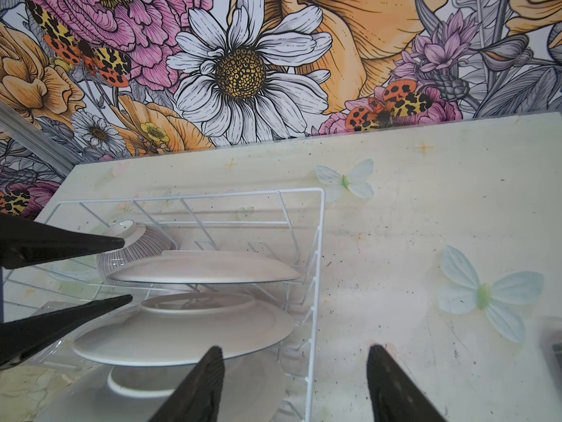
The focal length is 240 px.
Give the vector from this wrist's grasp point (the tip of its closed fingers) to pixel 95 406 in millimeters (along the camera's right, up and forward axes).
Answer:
(-140, -79, 83)

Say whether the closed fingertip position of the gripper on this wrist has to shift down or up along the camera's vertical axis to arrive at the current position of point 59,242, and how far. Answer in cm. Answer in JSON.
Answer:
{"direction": "up", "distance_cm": 3.5}

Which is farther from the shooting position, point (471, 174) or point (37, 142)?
point (37, 142)

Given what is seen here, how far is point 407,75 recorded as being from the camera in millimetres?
392

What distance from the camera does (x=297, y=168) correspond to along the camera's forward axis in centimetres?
46.0

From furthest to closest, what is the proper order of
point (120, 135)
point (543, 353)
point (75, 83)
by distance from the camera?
1. point (120, 135)
2. point (75, 83)
3. point (543, 353)

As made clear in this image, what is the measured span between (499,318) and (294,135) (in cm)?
44.8

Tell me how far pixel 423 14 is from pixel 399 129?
15.7cm

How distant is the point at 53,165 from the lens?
28.55 inches

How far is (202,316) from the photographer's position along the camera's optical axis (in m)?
0.20

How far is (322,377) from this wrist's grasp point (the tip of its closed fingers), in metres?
0.22

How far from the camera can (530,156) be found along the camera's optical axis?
0.33 meters

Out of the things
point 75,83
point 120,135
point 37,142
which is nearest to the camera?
point 75,83

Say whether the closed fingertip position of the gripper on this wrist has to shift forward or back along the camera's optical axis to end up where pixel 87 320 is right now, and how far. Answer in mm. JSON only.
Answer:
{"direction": "forward", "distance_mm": 77}

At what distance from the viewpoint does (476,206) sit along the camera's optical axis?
318mm

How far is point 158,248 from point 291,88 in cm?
35.2

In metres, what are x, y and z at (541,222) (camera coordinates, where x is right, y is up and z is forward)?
(0.335, -0.013, 0.283)

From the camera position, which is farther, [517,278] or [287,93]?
[287,93]

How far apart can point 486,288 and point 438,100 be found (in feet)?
1.02

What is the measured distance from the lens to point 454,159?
0.37 metres

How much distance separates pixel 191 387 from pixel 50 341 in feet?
0.50

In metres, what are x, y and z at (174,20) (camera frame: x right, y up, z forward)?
(-0.167, 0.282, 0.401)

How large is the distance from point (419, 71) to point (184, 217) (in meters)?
0.48

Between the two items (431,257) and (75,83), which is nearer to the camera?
(431,257)

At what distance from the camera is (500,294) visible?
0.26 m

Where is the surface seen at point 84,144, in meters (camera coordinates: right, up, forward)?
(-0.541, 0.171, 0.698)

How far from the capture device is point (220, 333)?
0.18 metres
